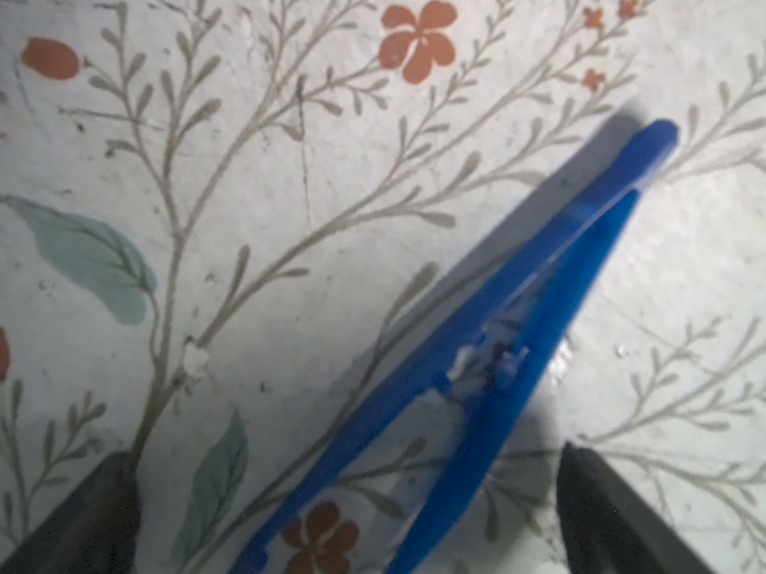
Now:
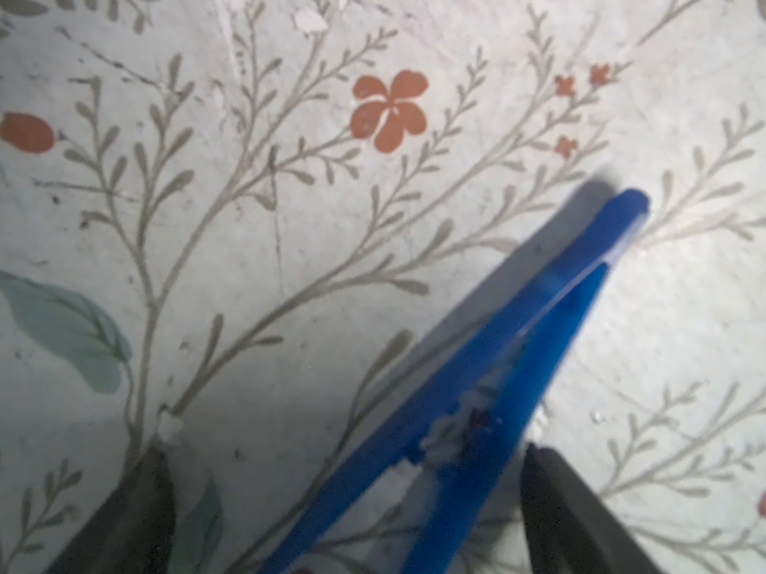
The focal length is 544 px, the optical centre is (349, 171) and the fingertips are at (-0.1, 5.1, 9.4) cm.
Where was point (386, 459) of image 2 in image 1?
[411, 393]
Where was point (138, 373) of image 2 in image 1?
[164, 304]
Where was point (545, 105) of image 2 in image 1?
[573, 38]
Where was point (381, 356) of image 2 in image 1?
[407, 289]
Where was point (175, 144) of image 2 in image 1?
[201, 72]
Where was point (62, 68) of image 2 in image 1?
out of view
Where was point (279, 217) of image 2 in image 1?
[307, 148]
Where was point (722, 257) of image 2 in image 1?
[745, 192]
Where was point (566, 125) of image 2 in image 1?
[594, 58]
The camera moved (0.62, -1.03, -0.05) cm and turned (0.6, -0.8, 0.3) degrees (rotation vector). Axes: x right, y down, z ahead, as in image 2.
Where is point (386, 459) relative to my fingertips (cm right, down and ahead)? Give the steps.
In image 1: (411, 393)
Lens distortion: small
Without the rotation = (411, 393) rotated by (-0.6, 0.8, -0.3) degrees = (420, 400)
Parallax in y = 400 − 459 = -59 px
Pixels from centre = 400 − 171 = 229 px
Depth = (focal length × move down − pixels from centre × move ahead) ÷ parallax = (544 × (-1.03) − 229 × (-0.05)) ÷ (-59) = (-560.32 − (-11.45)) ÷ (-59) = -548.87 ÷ (-59) = 9.3 cm
Right of the camera ≈ 0.6 cm
Down from the camera ≈ 4.6 cm
From the fingertips = (right, down, depth) − fingertips = (0.6, 4.6, 9.3) − (-0.1, 5.1, 9.4) = (0.7, -0.5, -0.1) cm
Between the fingers? yes
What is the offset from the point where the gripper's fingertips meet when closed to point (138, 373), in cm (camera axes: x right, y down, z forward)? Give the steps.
In image 1: (164, 304)
Lens distortion: small, but non-square pixels can throw off triangulation
Depth by eye ≈ 9.7 cm
Right of the camera ≈ -3.7 cm
Down from the camera ≈ 3.4 cm
From the fingertips = (right, down, depth) − fingertips = (-3.7, 3.4, 9.7) − (-0.1, 5.1, 9.4) = (-3.6, -1.7, 0.3) cm
Between the fingers? maybe
